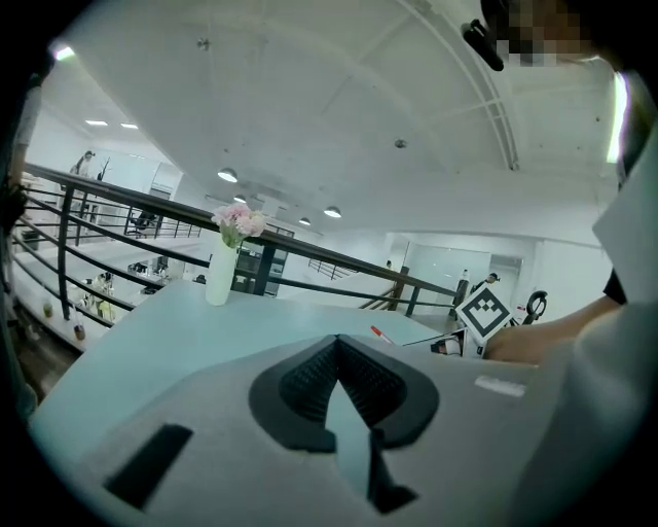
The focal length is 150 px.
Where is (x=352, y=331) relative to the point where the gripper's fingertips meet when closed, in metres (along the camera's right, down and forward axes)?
(0.057, 0.206, 0.422)

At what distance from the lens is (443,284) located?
4.189 metres

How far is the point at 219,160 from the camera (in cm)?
359.5

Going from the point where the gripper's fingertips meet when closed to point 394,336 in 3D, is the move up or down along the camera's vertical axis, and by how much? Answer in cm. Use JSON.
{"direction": "down", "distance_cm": 26.1}

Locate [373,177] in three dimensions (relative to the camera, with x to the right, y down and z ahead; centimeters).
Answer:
(109.0, -229.4, 391.9)

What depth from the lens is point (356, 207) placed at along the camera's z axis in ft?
17.305

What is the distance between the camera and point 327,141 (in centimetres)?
304.9

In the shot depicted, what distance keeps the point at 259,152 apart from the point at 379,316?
4932 mm

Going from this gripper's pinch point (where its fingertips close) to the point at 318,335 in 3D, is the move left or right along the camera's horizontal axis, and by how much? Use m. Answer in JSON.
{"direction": "left", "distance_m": 0.056}

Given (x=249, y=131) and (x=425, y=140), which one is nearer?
(x=425, y=140)

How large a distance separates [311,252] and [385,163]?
141.39 inches

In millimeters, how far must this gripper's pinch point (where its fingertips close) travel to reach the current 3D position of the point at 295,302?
598

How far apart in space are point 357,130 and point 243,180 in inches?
184.80

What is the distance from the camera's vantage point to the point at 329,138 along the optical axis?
2939 mm

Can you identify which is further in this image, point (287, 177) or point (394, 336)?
point (287, 177)

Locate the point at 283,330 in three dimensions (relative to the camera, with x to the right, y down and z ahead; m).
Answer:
(-0.142, 0.196, 0.399)

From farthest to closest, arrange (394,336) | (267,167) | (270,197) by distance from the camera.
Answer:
1. (270,197)
2. (267,167)
3. (394,336)

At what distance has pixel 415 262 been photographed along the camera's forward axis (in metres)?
5.161

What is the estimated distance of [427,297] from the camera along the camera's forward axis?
13.941 feet

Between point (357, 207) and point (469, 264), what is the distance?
13.113 feet

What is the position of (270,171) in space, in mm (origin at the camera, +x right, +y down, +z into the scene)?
(-2094, -2960, 4525)

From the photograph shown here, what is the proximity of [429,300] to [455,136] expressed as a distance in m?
4.165

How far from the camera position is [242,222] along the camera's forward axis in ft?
1.106

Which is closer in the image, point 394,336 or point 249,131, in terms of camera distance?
point 394,336

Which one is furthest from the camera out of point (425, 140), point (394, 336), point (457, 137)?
point (425, 140)

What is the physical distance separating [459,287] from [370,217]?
3130 mm

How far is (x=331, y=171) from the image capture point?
4.101 meters
